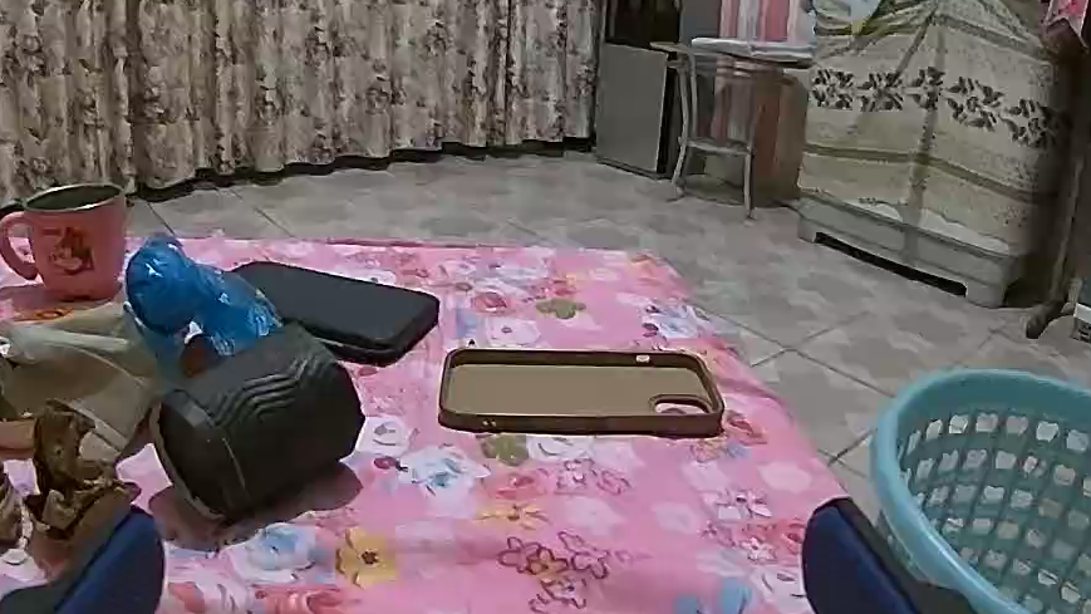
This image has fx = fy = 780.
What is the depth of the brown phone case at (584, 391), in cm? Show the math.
Physical span ~ 15.5 cm
Opposite edges: (441, 388), (720, 394)
Span in the image = sqrt((720 - 441)**2 + (394 - 388)**2) = 279 px
Distance = focal length * physical span / span in the image = 780 * 15.5 / 279 = 43.3 cm
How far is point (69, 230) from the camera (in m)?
0.476
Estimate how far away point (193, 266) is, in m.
0.380
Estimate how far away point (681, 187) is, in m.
2.798
